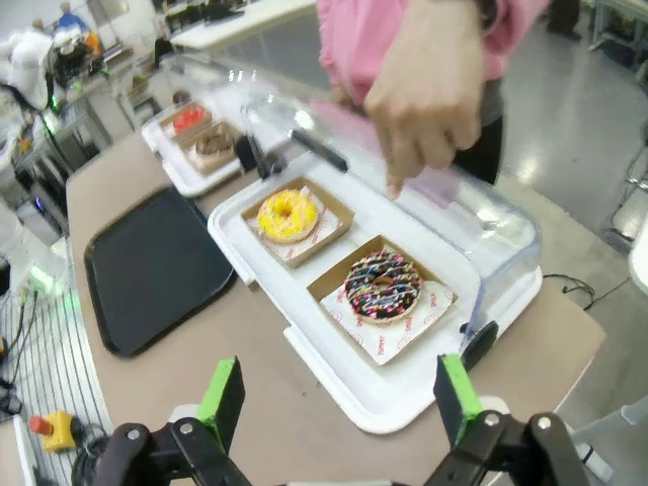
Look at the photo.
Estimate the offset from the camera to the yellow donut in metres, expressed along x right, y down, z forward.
[-0.056, -0.048, 0.543]
